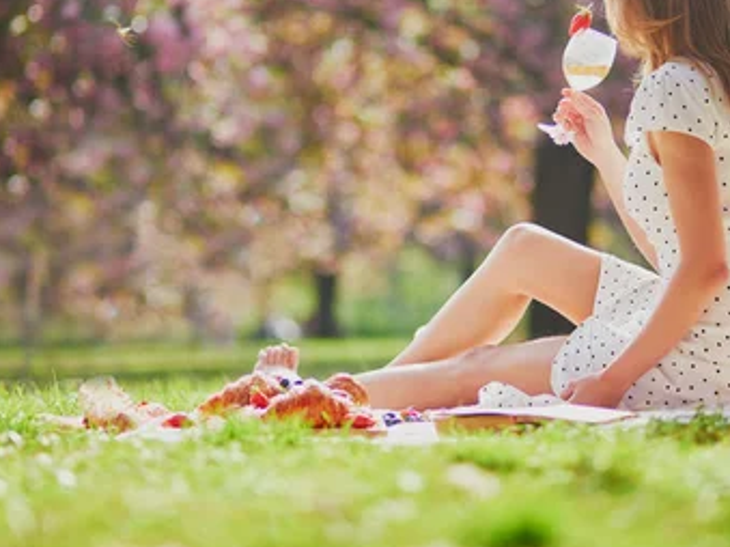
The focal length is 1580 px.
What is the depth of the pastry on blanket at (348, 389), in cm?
447.7
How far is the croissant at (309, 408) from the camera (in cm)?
415.2
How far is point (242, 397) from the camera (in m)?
4.422
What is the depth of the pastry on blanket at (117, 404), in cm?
430.9
